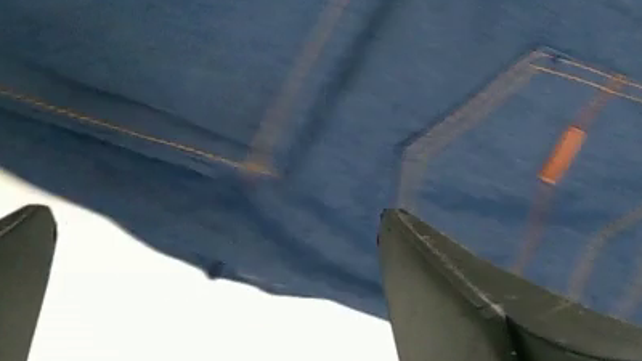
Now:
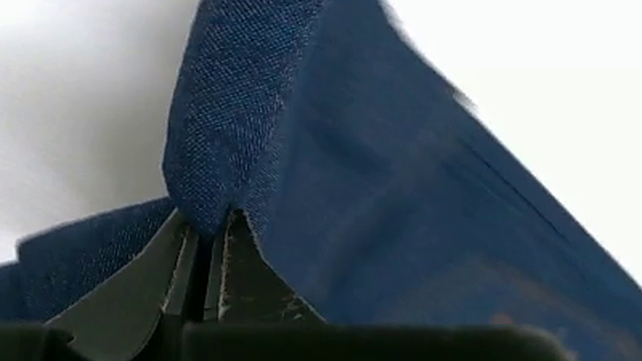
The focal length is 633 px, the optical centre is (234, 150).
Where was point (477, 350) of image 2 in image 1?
on the gripper
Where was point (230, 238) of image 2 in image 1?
on the gripper
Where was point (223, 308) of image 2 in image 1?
on the gripper
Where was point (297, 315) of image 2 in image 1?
on the gripper
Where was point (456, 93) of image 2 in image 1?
out of view
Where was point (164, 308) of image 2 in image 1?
on the gripper
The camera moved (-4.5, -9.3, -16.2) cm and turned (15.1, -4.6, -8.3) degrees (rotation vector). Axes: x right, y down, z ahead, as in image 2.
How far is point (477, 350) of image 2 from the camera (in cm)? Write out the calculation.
Same point in image 1: it moves with the camera, so can't triangulate
Estimated depth: about 3.3 cm
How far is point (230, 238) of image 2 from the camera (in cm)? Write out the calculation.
Same point in image 1: it moves with the camera, so can't triangulate
Estimated depth: about 11.8 cm
